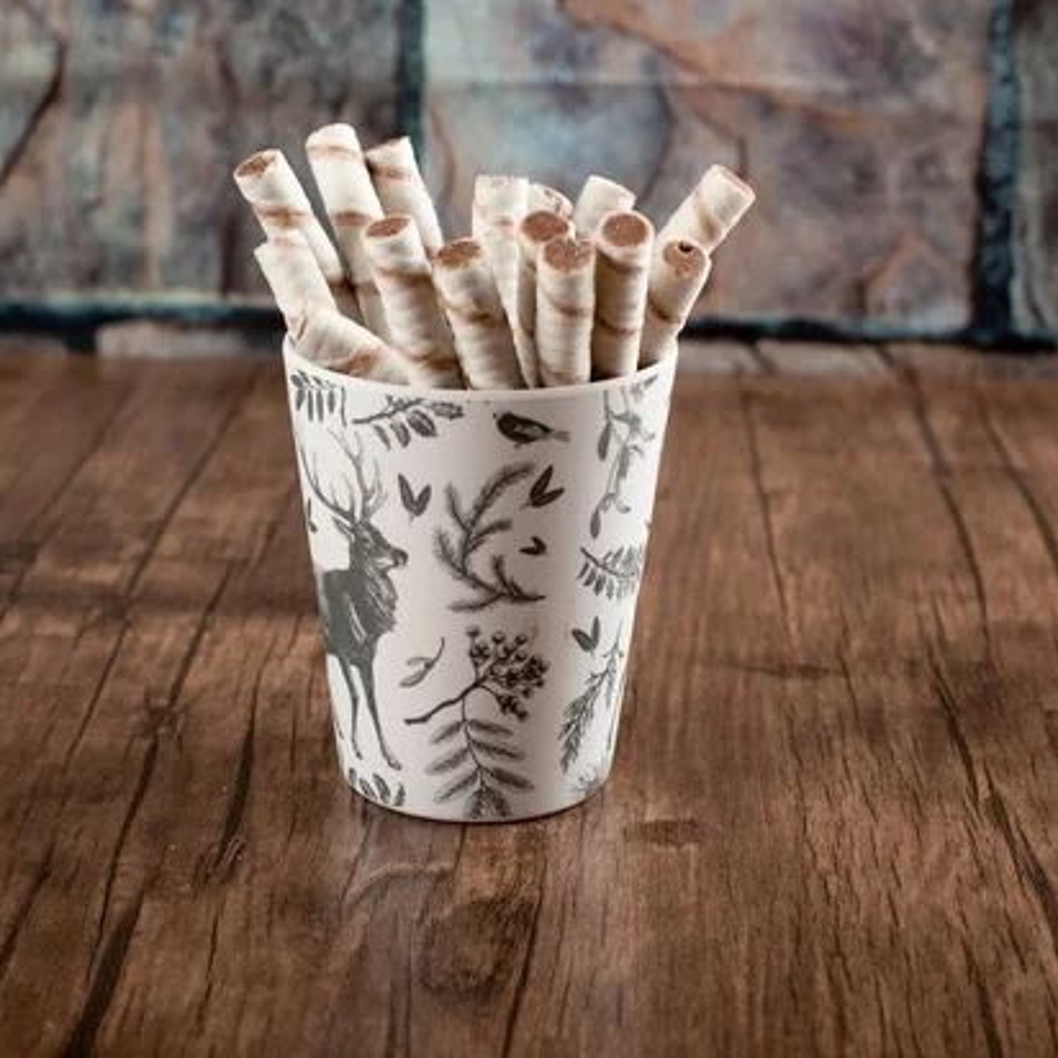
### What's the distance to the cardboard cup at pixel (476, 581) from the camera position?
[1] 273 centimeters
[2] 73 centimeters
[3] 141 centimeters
[2]

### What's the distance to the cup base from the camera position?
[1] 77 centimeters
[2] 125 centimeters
[1]

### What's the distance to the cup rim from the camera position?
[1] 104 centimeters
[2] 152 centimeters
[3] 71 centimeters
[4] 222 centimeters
[3]

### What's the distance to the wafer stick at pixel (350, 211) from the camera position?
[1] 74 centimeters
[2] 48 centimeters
[1]

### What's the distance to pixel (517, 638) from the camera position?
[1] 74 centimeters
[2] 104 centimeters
[1]

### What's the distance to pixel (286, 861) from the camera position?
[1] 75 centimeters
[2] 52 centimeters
[1]

